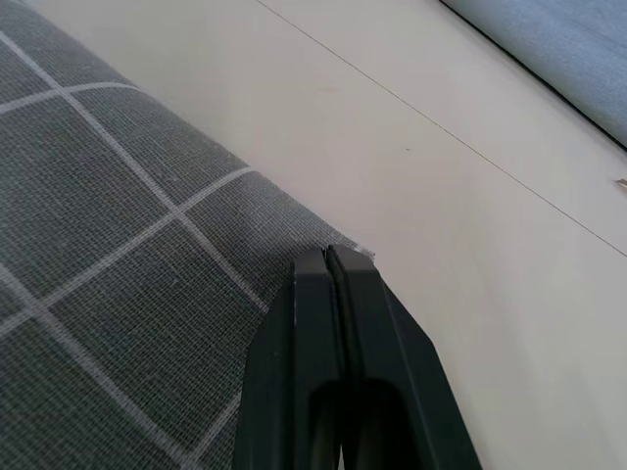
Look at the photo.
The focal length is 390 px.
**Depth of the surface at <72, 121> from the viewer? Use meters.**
around 0.090 m

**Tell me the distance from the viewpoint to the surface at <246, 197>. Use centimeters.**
around 9.9 cm

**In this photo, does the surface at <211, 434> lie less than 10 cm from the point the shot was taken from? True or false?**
true

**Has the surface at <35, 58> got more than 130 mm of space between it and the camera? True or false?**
false

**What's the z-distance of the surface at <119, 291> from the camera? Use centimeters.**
around 7.7 cm

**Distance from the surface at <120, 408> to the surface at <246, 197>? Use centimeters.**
around 5.4 cm

